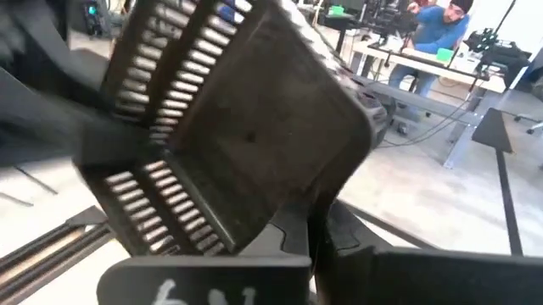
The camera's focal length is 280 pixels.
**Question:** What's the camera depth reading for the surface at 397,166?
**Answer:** ~2419 millimetres.

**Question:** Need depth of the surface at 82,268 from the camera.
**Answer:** ~470 millimetres.

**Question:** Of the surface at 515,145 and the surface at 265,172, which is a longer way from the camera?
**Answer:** The surface at 515,145.

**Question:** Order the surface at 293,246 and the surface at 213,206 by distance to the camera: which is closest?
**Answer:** The surface at 293,246.

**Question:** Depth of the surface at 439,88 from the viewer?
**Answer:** ~2589 millimetres.

